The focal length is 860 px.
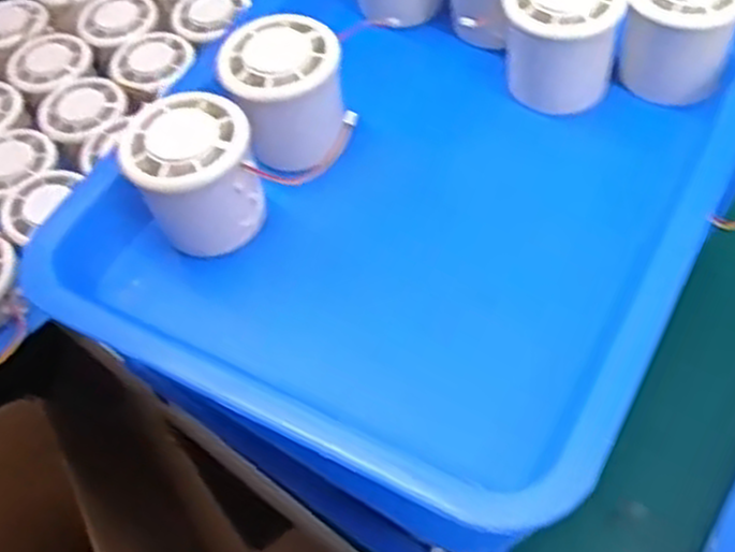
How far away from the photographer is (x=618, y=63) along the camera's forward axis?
43.7cm

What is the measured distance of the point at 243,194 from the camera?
39.6 centimetres

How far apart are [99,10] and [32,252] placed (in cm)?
31.4

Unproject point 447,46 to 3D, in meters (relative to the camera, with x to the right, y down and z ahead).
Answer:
(0.045, -0.129, 0.476)

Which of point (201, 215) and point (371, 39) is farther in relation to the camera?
point (371, 39)

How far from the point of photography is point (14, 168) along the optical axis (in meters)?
0.554

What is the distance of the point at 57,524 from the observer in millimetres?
1145

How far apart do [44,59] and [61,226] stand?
10.54 inches

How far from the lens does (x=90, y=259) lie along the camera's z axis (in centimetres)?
39.9

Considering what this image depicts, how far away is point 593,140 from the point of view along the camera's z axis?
486 millimetres

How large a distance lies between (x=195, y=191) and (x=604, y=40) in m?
0.214

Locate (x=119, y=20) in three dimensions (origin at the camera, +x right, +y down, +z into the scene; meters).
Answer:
(-0.181, -0.186, 0.628)

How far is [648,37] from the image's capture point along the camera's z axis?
1.347 ft

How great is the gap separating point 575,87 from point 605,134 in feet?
0.202

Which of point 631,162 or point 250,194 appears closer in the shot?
point 250,194

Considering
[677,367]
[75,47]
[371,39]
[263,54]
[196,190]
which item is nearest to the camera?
[196,190]

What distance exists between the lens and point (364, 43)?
447 mm

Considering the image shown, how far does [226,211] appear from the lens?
0.393 meters

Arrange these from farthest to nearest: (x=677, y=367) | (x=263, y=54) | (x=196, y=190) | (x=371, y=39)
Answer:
(x=677, y=367) → (x=371, y=39) → (x=263, y=54) → (x=196, y=190)

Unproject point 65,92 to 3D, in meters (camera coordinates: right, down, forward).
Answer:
(-0.204, -0.124, 0.584)

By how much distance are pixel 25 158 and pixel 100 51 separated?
106mm

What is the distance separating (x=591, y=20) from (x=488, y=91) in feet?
0.300

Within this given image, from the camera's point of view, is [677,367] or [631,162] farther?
[677,367]
